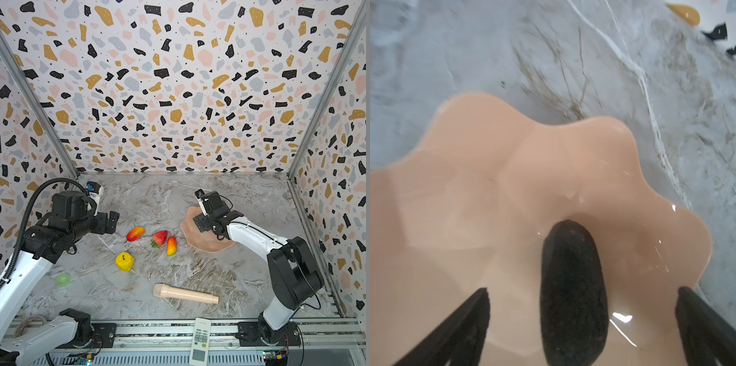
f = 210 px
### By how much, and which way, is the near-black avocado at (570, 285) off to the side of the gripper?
Left by 6mm.

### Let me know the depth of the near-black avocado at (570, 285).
132mm.

